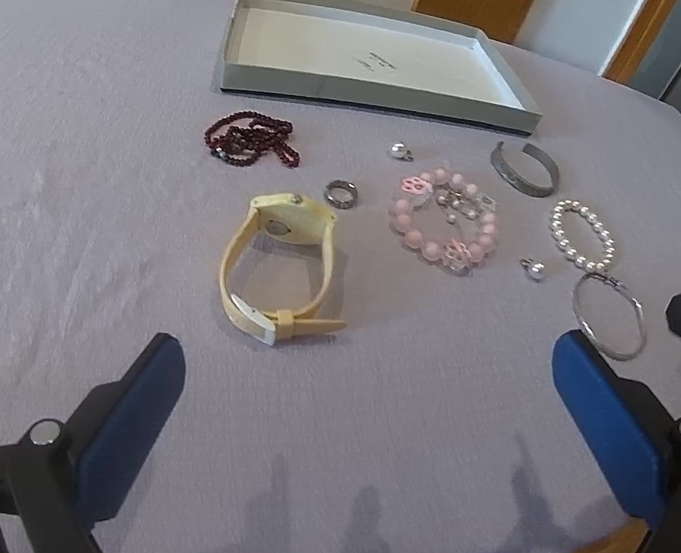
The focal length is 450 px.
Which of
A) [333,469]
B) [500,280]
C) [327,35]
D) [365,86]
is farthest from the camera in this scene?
[327,35]

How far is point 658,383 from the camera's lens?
25.5 centimetres

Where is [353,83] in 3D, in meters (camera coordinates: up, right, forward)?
(0.153, 0.009, 0.333)

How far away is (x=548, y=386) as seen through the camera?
24.0 cm

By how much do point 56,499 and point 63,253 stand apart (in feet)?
0.666

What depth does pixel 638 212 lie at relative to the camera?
372 mm

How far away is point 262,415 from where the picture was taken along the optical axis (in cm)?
20.1

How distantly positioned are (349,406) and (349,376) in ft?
0.054

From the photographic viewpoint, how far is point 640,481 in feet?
0.211

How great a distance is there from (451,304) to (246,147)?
6.74 inches

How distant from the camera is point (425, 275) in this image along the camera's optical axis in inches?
10.58

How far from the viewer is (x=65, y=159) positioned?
0.833 ft

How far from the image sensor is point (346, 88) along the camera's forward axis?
335 millimetres

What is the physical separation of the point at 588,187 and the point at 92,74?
462mm

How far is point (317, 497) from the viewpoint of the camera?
18.4 centimetres

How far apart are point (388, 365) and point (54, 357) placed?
172 millimetres

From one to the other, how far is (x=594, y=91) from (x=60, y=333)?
679mm

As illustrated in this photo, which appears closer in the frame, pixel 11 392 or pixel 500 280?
pixel 11 392

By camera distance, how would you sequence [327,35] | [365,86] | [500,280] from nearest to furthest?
[500,280]
[365,86]
[327,35]

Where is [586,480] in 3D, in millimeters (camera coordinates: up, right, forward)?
(-122, 136, 208)

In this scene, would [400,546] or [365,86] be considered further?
[365,86]

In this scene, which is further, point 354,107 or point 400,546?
point 354,107

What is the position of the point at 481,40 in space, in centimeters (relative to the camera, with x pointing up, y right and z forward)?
(28.6, 17.2, 47.1)
